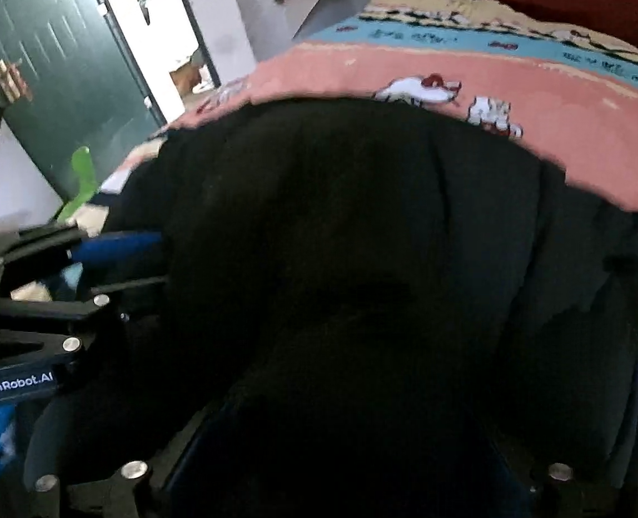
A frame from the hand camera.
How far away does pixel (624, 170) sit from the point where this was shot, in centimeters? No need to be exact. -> 32cm.
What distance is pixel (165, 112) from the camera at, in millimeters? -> 1937mm.
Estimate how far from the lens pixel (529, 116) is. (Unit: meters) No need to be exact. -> 0.42m.
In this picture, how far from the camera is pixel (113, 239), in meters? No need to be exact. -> 0.17m.
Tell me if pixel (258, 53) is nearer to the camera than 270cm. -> Yes.
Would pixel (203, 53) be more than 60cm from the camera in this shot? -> Yes.
